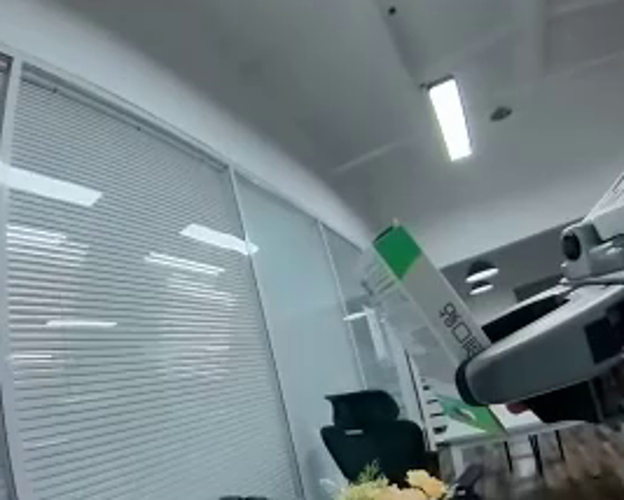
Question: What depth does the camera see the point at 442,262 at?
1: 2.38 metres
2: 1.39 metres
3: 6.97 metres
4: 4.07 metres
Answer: 4: 4.07 metres

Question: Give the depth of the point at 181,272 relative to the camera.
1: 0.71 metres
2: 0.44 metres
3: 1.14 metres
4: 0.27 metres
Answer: 3: 1.14 metres

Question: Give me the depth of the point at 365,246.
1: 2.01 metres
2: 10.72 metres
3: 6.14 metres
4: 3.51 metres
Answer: 4: 3.51 metres

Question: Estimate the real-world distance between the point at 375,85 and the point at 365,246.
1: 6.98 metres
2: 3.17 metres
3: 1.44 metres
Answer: 3: 1.44 metres

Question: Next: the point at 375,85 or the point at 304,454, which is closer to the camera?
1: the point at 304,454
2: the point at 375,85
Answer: 1: the point at 304,454

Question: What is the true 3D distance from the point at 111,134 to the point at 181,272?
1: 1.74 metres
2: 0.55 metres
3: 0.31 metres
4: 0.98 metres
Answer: 2: 0.55 metres

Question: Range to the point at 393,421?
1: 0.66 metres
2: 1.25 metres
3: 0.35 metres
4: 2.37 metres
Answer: 2: 1.25 metres

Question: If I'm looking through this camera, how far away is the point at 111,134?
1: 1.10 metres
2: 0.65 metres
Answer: 1: 1.10 metres

